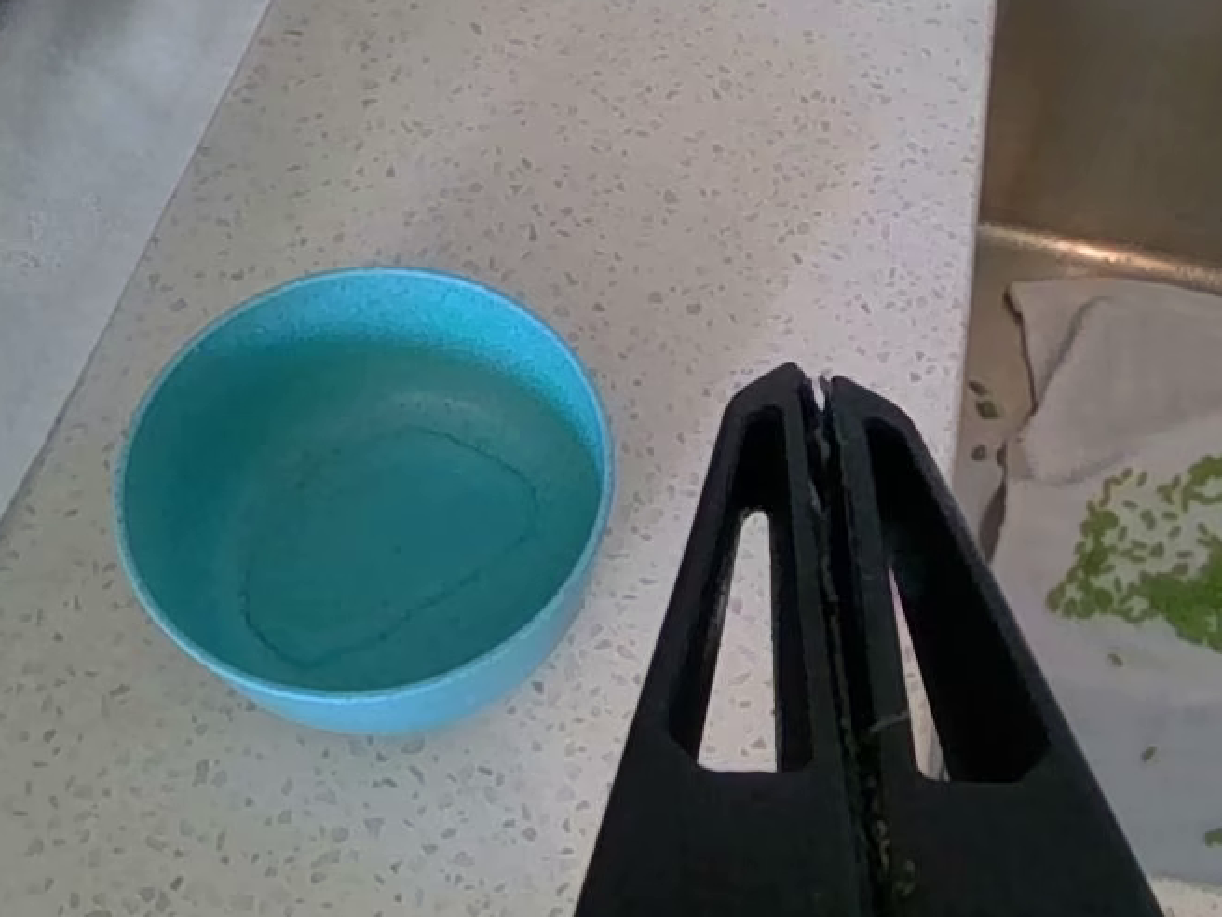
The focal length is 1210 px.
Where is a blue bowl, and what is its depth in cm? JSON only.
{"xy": [362, 492], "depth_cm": 31.6}
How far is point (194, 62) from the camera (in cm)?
39.1
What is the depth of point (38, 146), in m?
0.365
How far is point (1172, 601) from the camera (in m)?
0.554
